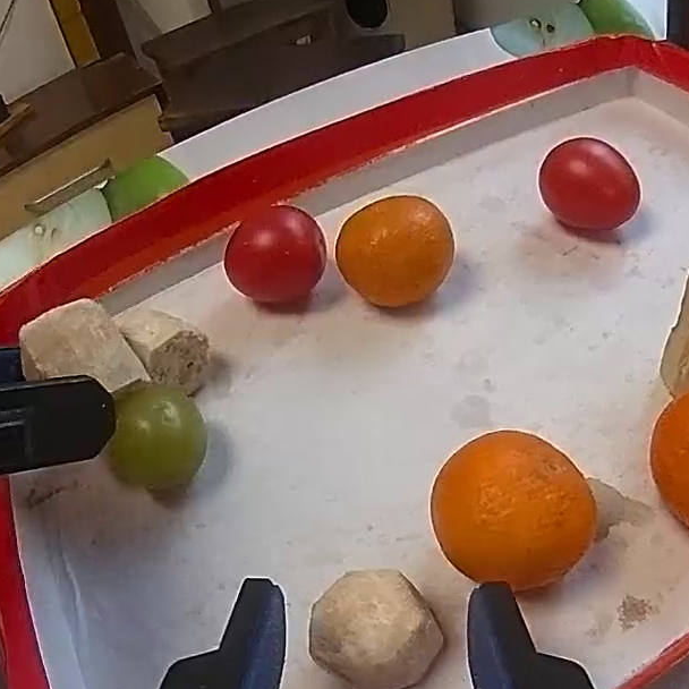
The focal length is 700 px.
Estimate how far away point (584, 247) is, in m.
0.218
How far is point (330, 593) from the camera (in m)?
0.140
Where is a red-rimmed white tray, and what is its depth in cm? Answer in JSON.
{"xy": [337, 410], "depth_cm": 19.3}
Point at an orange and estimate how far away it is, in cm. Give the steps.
Pixel: (512, 508)
Edge pixels: (453, 454), (568, 569)
Apparent span = sqrt((568 - 453)**2 + (569 - 454)**2) = 163 px
Actual span ~ 3.3 cm
Distance from the camera = focal length * actual span / apparent span = 700 * 3.3 / 163 = 14.2 cm
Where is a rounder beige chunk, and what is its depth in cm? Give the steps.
Pixel: (374, 630)
Edge pixels: (323, 592), (428, 666)
Apparent span = sqrt((428 - 323)**2 + (666 - 592)**2) = 128 px
Actual span ~ 2.6 cm
Distance from the camera = focal length * actual span / apparent span = 700 * 2.6 / 128 = 14.2 cm
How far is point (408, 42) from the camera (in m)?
1.781
